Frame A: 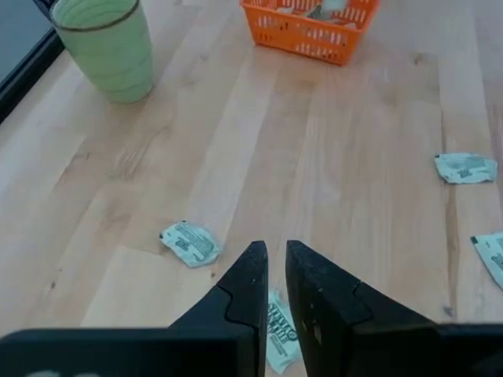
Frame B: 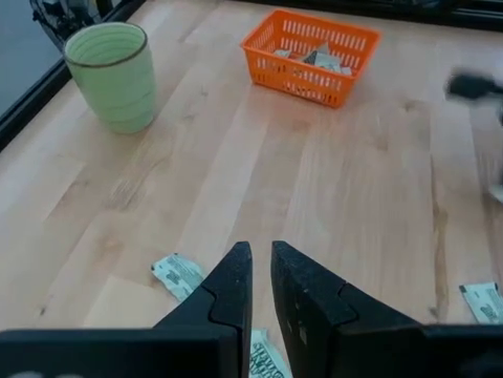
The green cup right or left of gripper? Left.
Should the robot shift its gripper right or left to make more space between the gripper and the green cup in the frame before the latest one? Right.
